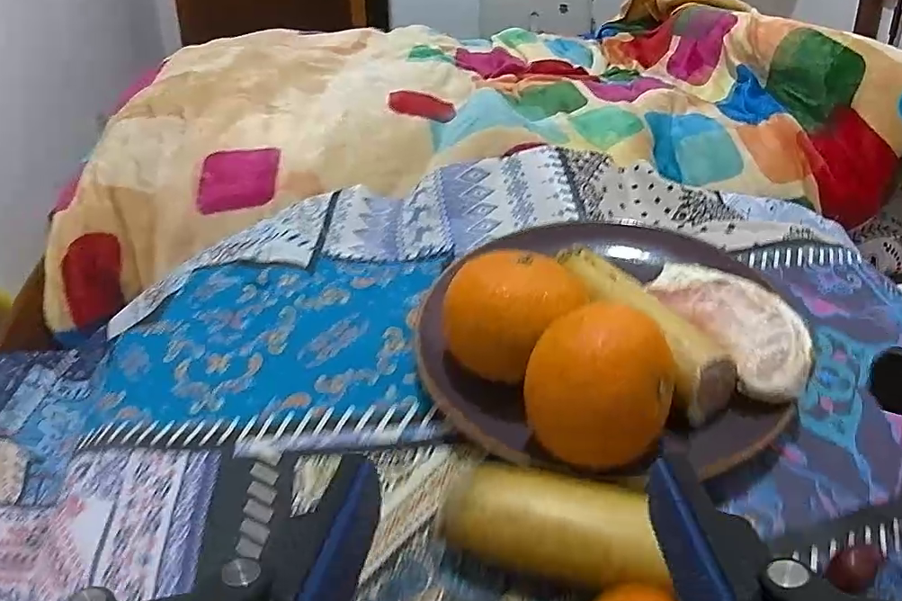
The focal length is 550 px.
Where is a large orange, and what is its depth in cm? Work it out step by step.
Position in the image: (602, 366)
Opposite edges: (578, 467), (619, 304)
Size in pixels = sqrt((619 - 578)^2 + (467 - 304)^2) = 168 px
Real size ≈ 6.1 cm
Distance from the camera = focal length * real size / size in pixels = 550 * 6.1 / 168 = 20.0 cm
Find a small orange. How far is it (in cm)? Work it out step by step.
Position in the image: (502, 298)
Opposite edges: (458, 362), (545, 256)
Size in pixels = sqrt((545 - 458)^2 + (362 - 256)^2) = 137 px
Real size ≈ 5.9 cm
Distance from the camera = focal length * real size / size in pixels = 550 * 5.9 / 137 = 23.7 cm
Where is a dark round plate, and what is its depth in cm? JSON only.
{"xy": [486, 411], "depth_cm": 23.8}
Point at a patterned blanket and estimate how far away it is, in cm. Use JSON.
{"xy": [352, 90], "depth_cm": 64.5}
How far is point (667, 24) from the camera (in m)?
0.953
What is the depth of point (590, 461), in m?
0.195
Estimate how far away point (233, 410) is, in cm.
24.9
